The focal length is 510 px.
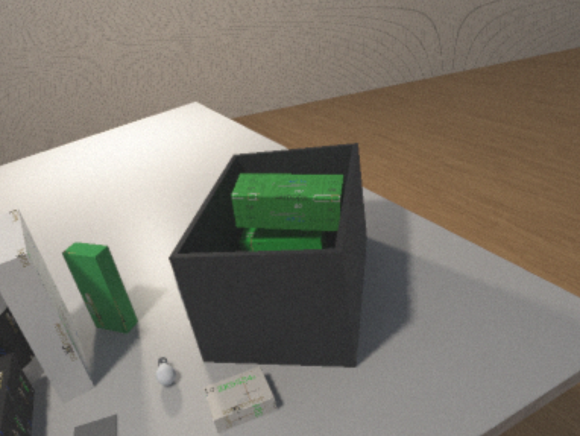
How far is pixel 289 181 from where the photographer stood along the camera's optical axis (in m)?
0.94

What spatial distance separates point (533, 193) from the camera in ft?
8.00

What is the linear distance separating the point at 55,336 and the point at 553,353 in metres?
0.76

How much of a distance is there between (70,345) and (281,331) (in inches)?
13.50

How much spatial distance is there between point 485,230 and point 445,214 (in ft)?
0.67

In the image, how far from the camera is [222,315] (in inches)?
31.50

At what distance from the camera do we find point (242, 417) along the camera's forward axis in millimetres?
737

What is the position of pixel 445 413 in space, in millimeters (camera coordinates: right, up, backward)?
(212, -270, -714)

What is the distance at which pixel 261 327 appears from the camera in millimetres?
799

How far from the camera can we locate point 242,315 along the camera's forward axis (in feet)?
2.60

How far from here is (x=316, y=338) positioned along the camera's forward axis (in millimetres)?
790

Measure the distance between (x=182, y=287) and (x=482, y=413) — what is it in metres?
0.46

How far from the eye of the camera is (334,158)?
103.5cm

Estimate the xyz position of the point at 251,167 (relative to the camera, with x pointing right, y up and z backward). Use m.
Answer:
(-0.084, 0.105, -1.076)
